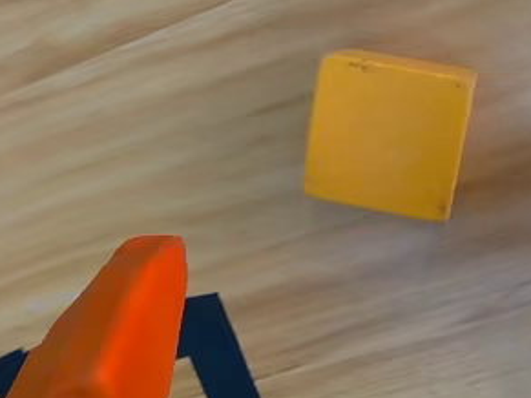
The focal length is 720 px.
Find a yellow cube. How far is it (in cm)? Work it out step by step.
Pixel: (389, 121)
Opposite edges: (312, 119), (463, 147)
Size in the image = √((463 - 312)² + (147 - 119)²) = 154 px
True size ≈ 4.0 cm
Depth = focal length · true size / size in the image = 720 · 4.0 / 154 = 18.7 cm
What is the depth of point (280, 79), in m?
0.227
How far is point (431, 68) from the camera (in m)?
0.193
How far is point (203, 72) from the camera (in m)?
0.231
